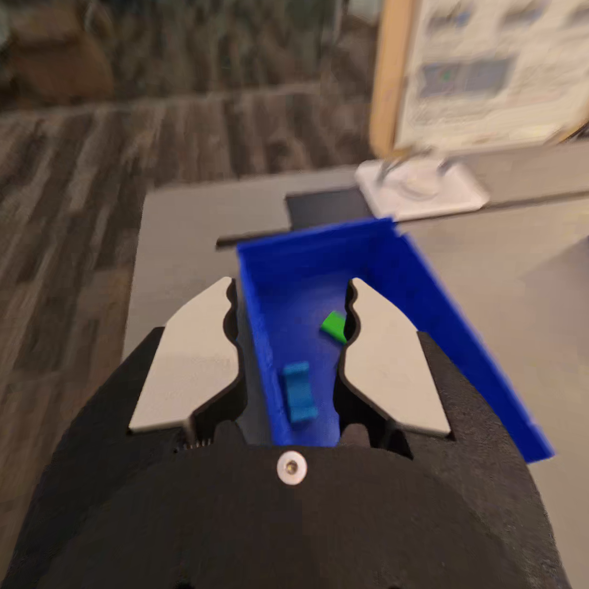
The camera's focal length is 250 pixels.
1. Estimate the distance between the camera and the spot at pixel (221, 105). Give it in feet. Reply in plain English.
Around 7.0 feet.
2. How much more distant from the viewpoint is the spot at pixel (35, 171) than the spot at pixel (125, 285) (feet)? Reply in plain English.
Roughly 1.5 feet farther from the camera.
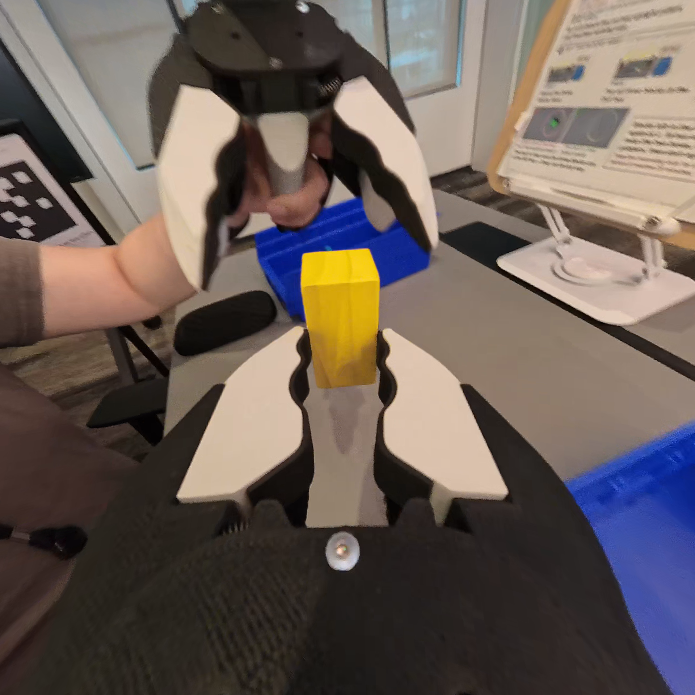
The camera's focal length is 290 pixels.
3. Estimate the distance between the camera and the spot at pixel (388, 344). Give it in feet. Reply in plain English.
Around 0.4 feet.
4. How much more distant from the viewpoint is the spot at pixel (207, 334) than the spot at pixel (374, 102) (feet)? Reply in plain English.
Roughly 1.2 feet farther from the camera.
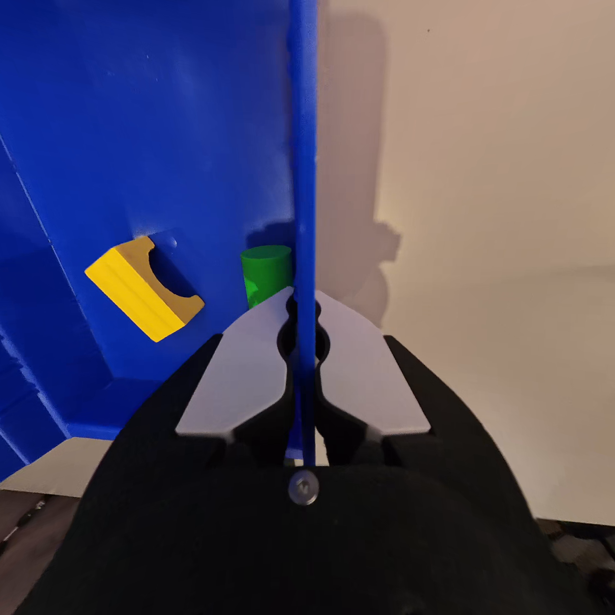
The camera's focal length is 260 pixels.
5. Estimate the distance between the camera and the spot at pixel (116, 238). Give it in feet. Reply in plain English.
Around 0.6 feet.
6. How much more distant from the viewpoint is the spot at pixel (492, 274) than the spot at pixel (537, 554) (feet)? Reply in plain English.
Roughly 0.4 feet farther from the camera.
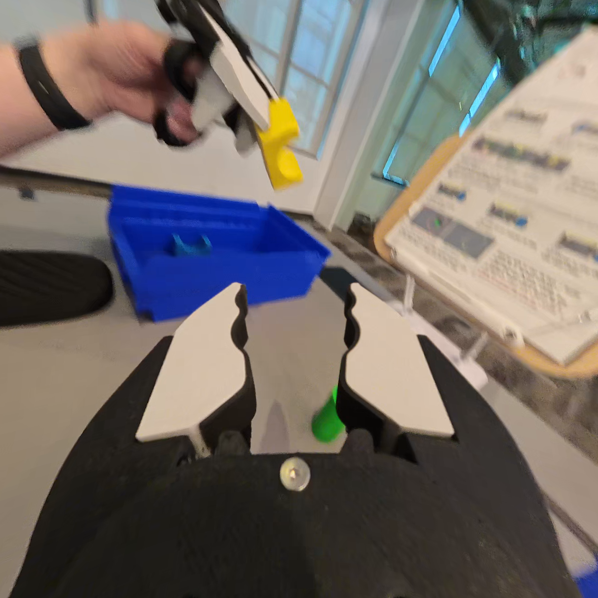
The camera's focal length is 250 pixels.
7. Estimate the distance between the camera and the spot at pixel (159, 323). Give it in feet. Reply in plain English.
Around 1.1 feet.
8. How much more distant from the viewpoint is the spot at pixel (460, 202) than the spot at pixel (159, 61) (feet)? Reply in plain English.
Roughly 0.6 feet farther from the camera.
